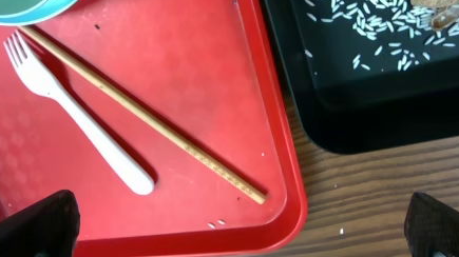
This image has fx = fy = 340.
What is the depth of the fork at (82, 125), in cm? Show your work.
True size ≈ 15.8 cm
Edges: (5, 41), (146, 194)
Apparent size = √((146 − 5)² + (194 − 41)²) = 208 px
Depth = focal length × true size / apparent size = 340 × 15.8 / 208 = 25.8 cm
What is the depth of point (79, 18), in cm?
23.7
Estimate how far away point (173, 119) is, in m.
0.25
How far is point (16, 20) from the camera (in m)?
0.21
